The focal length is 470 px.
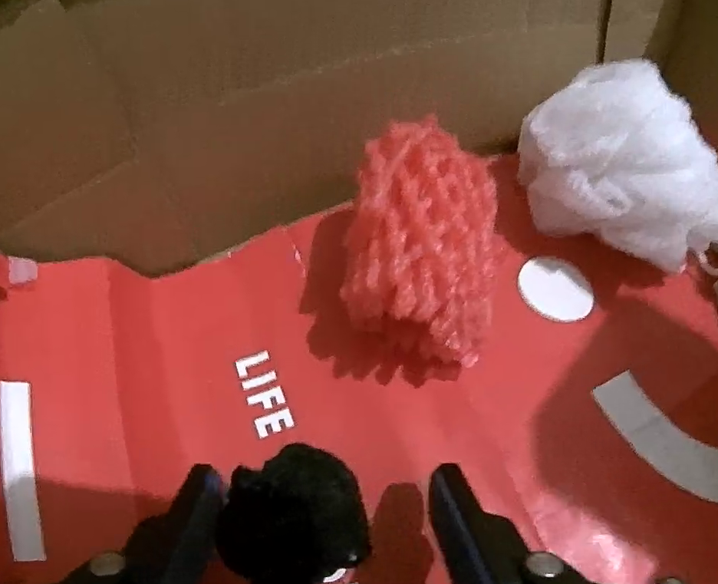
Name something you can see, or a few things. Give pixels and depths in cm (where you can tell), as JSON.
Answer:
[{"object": "red box floor", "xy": [170, 359], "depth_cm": 16.5}, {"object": "coral foam net", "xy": [423, 252]}, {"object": "black fuzzy pom-pom", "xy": [294, 525], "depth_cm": 10.4}]

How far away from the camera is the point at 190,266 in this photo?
0.194m

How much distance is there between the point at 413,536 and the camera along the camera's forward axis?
12.4 cm

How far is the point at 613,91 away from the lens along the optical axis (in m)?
0.146

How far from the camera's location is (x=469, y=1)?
5.92 inches

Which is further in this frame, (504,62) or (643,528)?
(504,62)

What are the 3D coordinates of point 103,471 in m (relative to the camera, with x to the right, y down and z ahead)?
(-0.076, 0.052, 0.118)

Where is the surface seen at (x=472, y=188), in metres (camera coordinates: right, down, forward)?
(0.036, -0.033, 0.143)

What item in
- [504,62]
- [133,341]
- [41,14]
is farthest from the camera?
[504,62]

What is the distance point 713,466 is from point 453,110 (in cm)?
17.2

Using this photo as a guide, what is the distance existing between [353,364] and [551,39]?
6.46 inches

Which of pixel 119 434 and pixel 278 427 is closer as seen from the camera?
pixel 119 434

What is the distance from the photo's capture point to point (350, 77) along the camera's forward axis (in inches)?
6.30

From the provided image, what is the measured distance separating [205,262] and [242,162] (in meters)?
0.050

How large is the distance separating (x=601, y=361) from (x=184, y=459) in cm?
14.9

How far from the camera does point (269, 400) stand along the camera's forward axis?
0.155 metres

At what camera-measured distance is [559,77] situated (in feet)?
0.630

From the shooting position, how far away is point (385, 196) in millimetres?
134
